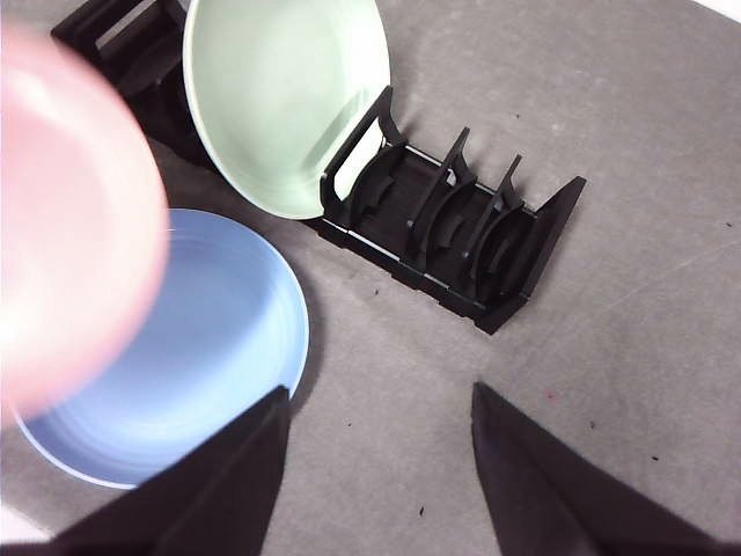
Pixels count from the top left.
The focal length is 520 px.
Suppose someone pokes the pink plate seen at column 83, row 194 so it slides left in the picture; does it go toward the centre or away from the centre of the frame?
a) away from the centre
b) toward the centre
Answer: a
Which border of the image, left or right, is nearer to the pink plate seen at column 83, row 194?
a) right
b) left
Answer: b
